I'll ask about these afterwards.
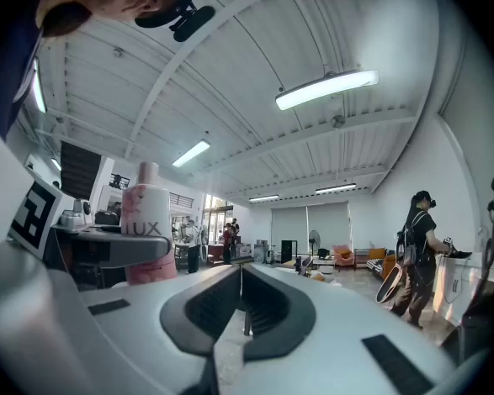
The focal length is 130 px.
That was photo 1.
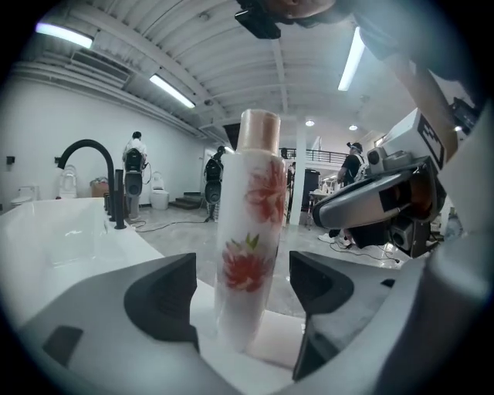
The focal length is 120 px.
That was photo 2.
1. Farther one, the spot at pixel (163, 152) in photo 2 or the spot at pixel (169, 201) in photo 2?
the spot at pixel (169, 201) in photo 2
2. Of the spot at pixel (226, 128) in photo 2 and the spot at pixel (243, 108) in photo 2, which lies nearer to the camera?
the spot at pixel (243, 108) in photo 2
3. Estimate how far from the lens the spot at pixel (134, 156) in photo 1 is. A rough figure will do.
2.7 metres
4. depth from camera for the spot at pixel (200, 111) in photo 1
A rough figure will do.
1.7 metres
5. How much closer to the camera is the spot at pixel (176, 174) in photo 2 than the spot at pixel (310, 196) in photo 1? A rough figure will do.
1.3 metres
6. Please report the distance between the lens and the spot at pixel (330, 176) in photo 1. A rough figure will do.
3.3 metres
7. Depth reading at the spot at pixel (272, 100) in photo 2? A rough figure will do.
2.4 metres
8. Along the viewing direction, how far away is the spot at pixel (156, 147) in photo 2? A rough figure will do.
2.7 metres
